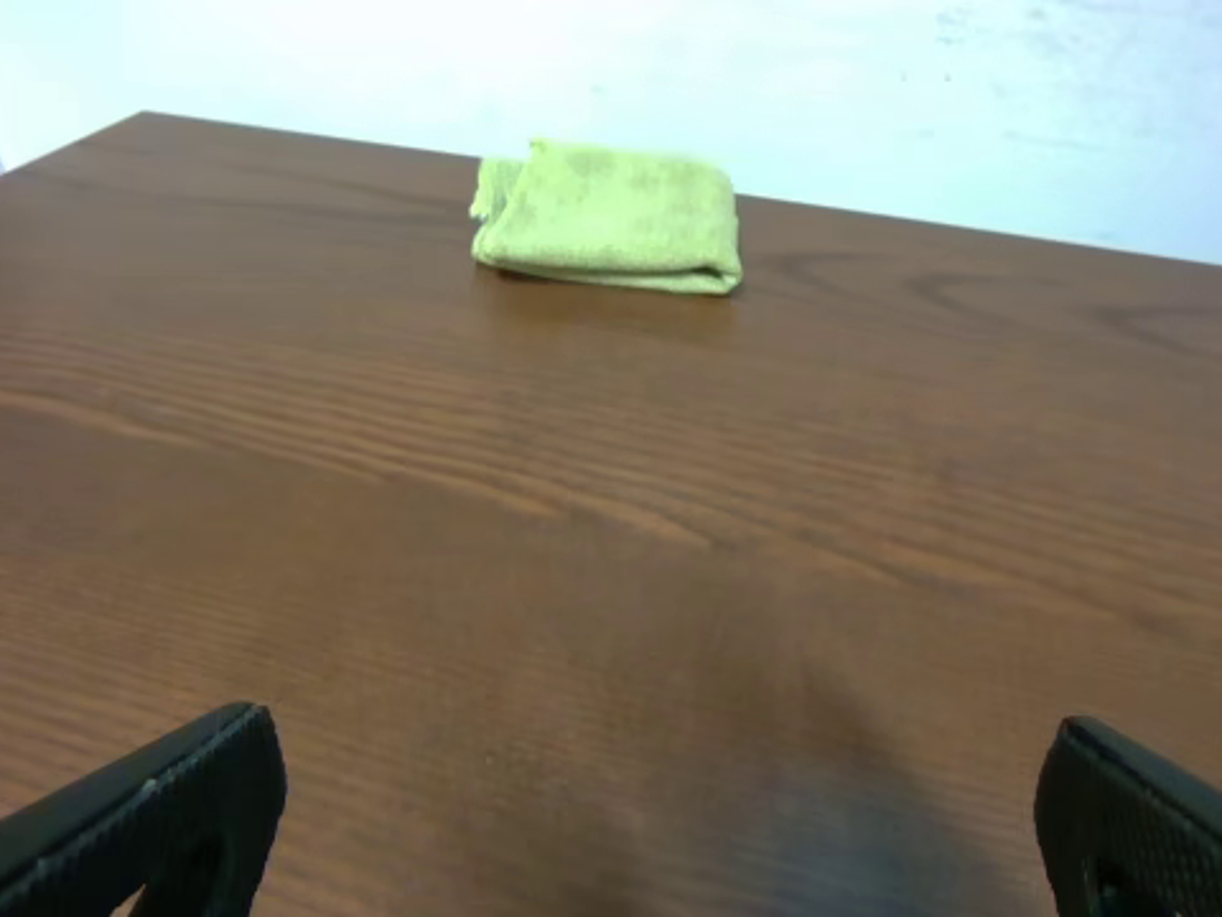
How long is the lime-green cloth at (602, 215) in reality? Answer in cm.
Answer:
It measures roughly 15.7 centimeters.
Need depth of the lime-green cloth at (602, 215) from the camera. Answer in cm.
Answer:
Roughly 47.3 centimeters.
